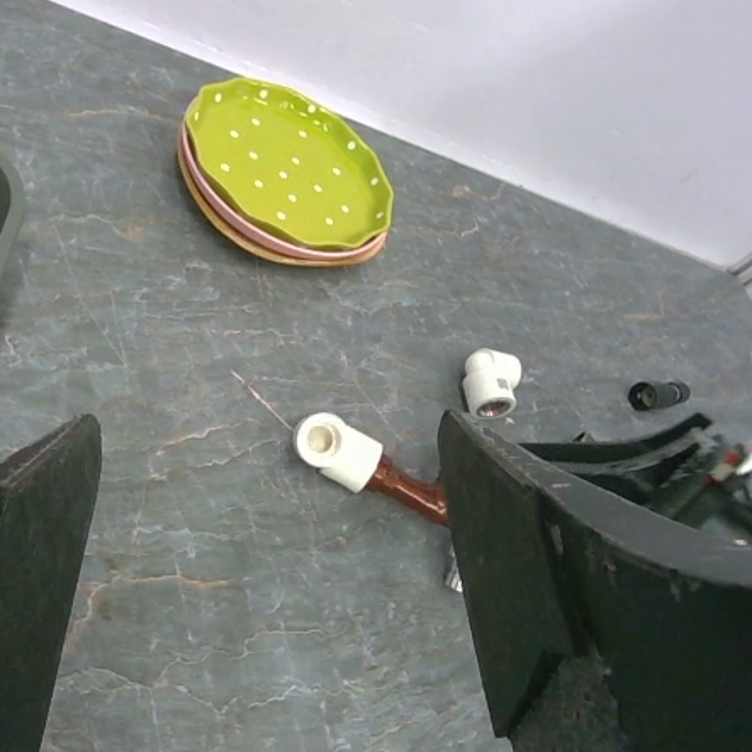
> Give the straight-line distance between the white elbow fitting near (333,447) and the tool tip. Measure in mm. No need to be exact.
305
